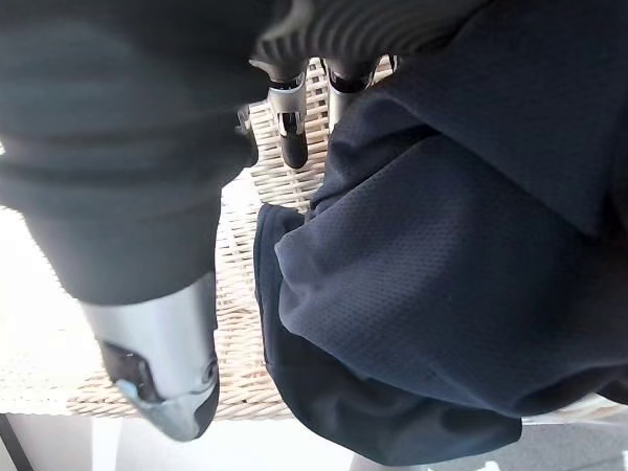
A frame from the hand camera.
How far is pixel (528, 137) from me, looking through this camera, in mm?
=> 65 mm or so.
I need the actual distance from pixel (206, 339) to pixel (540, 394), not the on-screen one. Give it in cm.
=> roughly 7.8 cm
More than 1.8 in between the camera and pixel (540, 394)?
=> Yep
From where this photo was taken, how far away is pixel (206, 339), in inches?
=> About 3.2 in.
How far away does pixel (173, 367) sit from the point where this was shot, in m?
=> The camera is 0.076 m from pixel (173, 367).
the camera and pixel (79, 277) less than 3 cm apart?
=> Nope
